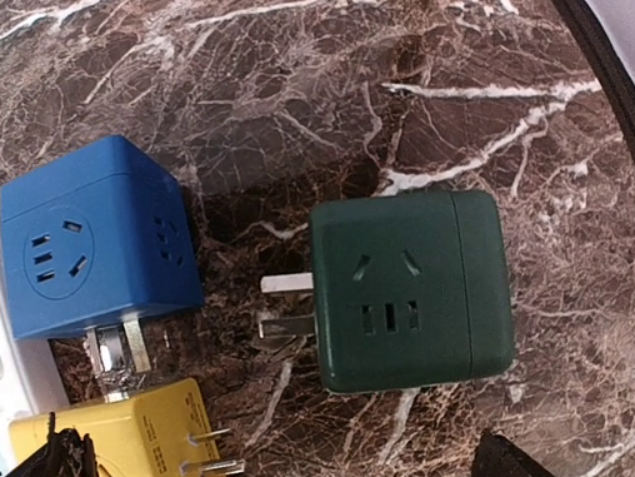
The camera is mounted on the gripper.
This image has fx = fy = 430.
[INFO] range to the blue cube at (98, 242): 12.2 cm
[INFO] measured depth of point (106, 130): 19.5 cm
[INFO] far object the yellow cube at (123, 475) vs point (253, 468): Point (253, 468)
